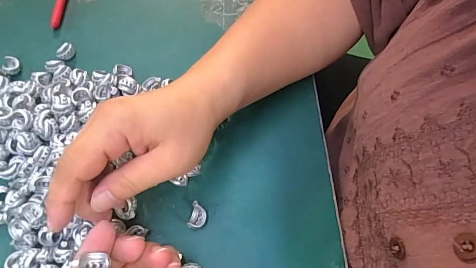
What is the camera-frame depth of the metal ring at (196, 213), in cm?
27.6
